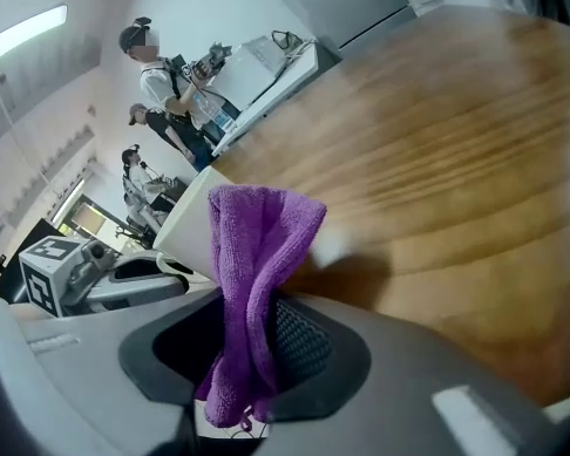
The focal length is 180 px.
[request] Has the purple cloth at 259,232 got more than 200 mm of space between it and the camera?
[reply] No.
[request] Which is nearer to us in this shot, the spot at 259,177 or the spot at 250,240?
[reply] spot at 250,240
[request] What is the depth value of the spot at 354,190, in millimetres? A rough figure will do. Digits only.
[reply] 151
[request] which one closer to camera, the spot at 119,118 or the spot at 360,110?
[reply] spot at 360,110
[request] Does the spot at 391,283 appear closer to the camera than the spot at 180,53 in this picture?
[reply] Yes.
